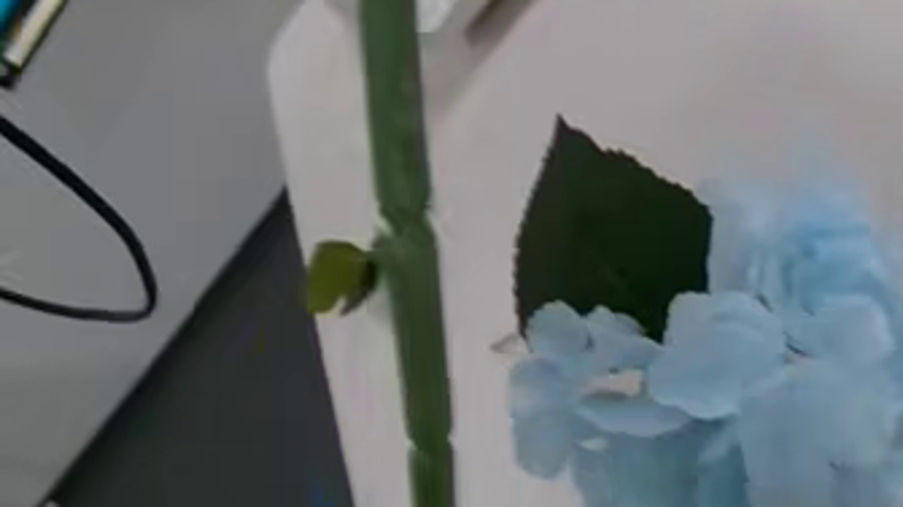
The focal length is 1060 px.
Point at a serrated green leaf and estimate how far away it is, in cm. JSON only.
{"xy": [586, 225], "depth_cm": 37.7}
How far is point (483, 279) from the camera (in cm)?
62.8
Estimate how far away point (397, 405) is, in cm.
63.5
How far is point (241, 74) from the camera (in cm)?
263.5
